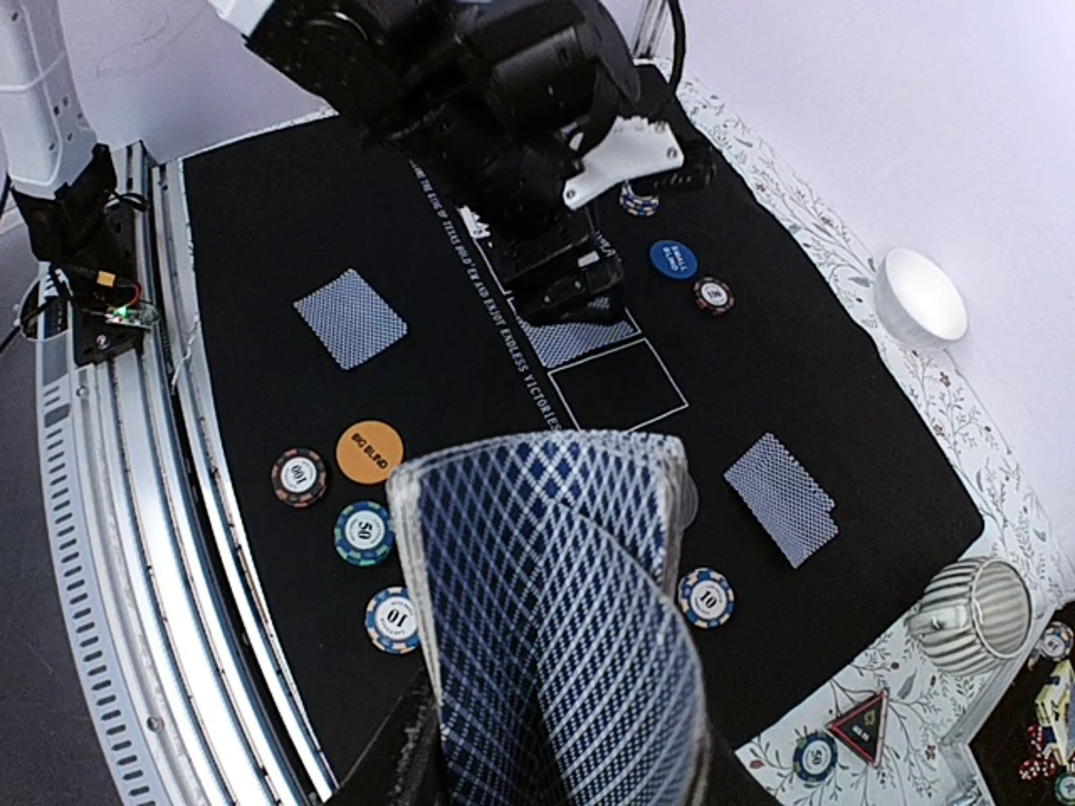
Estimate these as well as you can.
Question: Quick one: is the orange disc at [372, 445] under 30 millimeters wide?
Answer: no

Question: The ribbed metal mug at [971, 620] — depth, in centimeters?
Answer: ~32.5 centimeters

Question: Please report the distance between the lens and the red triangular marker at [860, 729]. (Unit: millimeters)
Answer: ~345 millimeters

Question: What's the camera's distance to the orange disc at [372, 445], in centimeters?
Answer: ~39.8 centimeters

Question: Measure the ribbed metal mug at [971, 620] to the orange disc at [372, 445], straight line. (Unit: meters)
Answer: ~0.472 meters

